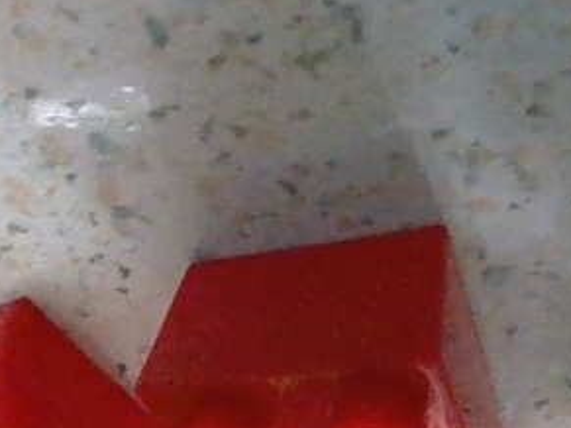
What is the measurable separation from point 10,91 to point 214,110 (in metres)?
0.022

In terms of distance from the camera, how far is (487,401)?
90 millimetres

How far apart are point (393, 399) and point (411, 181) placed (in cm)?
2.3

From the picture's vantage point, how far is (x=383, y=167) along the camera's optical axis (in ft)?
0.260

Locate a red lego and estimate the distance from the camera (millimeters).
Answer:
[322,334], 75 millimeters

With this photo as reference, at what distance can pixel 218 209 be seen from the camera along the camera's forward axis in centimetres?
8.7

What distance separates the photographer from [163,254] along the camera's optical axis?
9.3 centimetres

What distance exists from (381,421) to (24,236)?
0.052 m

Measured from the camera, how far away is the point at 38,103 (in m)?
0.083

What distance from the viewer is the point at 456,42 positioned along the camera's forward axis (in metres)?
0.069

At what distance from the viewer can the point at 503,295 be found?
8.7 cm

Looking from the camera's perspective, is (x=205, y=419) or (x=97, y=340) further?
(x=97, y=340)

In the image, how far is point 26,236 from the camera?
9.6 centimetres

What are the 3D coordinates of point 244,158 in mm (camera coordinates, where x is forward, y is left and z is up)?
(82, 4, 6)

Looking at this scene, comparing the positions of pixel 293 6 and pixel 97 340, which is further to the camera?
pixel 97 340

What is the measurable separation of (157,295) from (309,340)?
30mm

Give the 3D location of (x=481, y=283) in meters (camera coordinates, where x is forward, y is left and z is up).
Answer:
(0.086, -0.022, -0.008)
